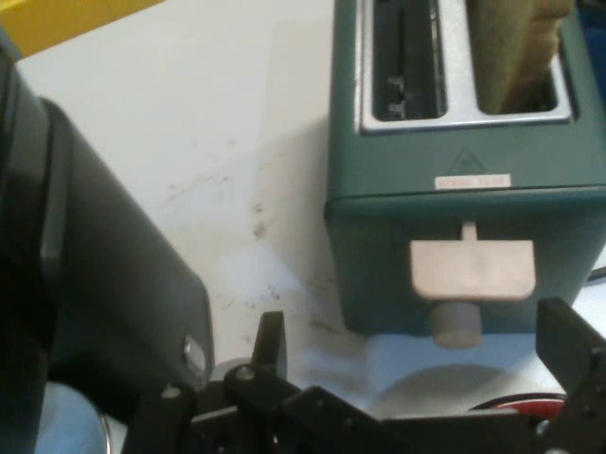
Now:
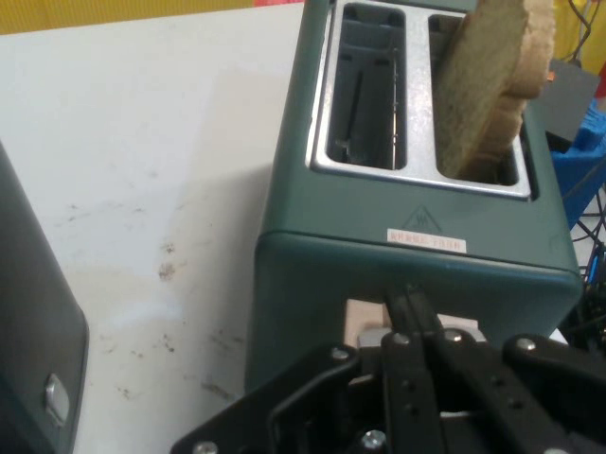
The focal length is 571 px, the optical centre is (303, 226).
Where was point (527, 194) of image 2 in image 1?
[569, 115]
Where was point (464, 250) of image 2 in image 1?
[508, 183]
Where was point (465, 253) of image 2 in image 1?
[509, 186]
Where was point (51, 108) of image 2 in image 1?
[132, 99]
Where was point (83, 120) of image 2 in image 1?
[161, 104]
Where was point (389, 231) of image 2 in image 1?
[437, 179]
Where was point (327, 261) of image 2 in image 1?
[385, 216]
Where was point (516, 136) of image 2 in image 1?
[554, 56]
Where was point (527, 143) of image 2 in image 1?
[567, 59]
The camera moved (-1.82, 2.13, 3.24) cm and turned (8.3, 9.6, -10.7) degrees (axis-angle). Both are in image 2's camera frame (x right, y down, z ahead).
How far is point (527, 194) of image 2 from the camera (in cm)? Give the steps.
Match in image 1: (569, 115)
Lens distortion: small
With the camera's turn undone = (569, 115) rotated by (-8.3, -9.6, 10.7) degrees = (465, 242)
Disparity in x = 465 − 527 = -62 px
Pixels from centre = 465 − 303 = 162 px
Depth = (focal length × move right − pixels from centre × move ahead) / disparity = (571 × (-1.82) − 162 × 3.24) / (-62) = (-1039.22 − 524.88) / (-62) = -1564.1 / (-62) = 25.2 cm
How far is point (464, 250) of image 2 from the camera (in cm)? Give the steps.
Match in image 1: (508, 183)
Lens distortion: small
With the camera's turn undone = (508, 183) rotated by (-8.3, -9.6, 10.7) degrees = (403, 294)
Disparity in x = 403 − 464 = -61 px
Pixels from centre = 403 − 303 = 100 px
Depth = (focal length × move right − pixels from centre × move ahead) / disparity = (571 × (-1.82) − 100 × 3.24) / (-61) = (-1039.22 − 324) / (-61) = -1363.22 / (-61) = 22.3 cm
